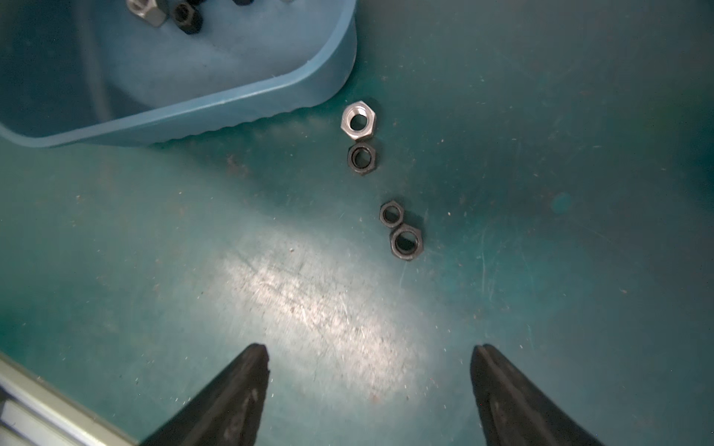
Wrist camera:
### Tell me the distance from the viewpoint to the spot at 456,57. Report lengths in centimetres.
18.5cm.

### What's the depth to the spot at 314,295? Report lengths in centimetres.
20.5cm.

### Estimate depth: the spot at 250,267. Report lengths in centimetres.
21.0cm.

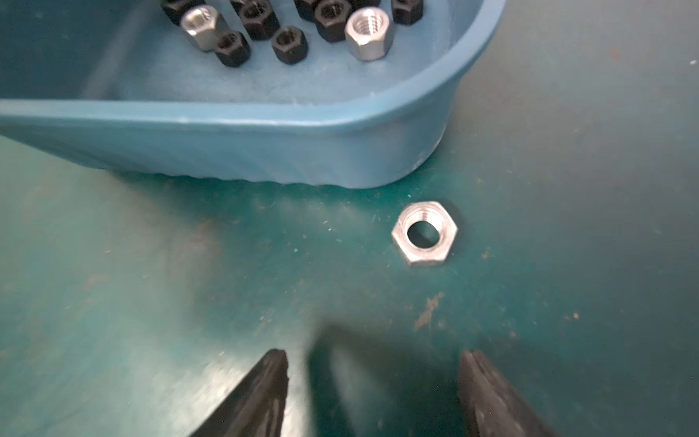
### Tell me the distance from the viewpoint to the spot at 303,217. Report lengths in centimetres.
13.4cm.

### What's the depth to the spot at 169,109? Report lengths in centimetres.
8.4cm.

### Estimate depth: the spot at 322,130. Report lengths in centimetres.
7.4cm.

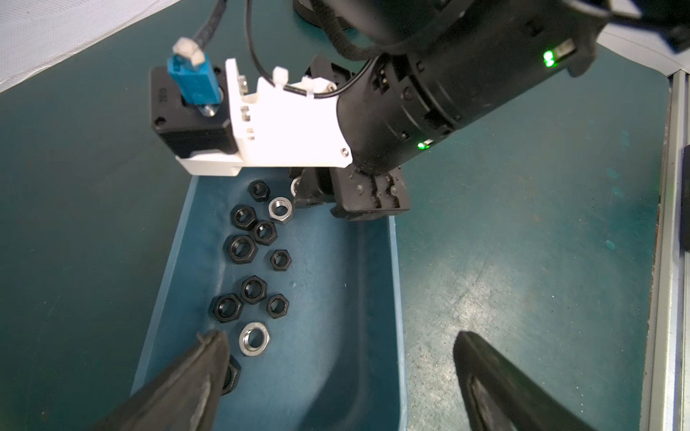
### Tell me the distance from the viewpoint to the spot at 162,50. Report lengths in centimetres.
30.9cm.

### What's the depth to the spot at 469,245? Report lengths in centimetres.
27.1cm.

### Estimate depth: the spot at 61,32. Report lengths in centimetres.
27.7cm.

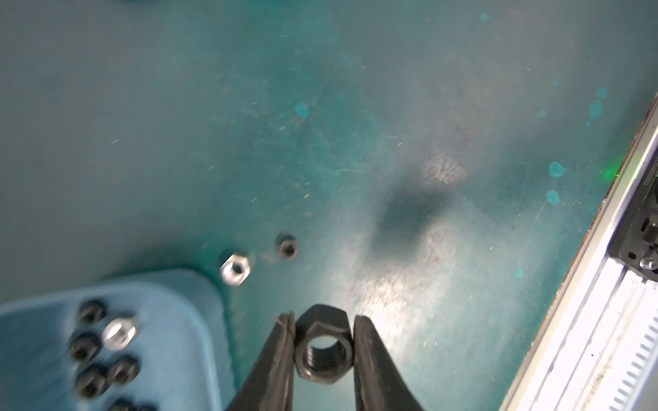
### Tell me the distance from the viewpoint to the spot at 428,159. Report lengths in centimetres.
23.5cm.

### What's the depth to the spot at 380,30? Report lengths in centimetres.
22.3cm.

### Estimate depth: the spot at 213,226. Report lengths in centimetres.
21.7cm.

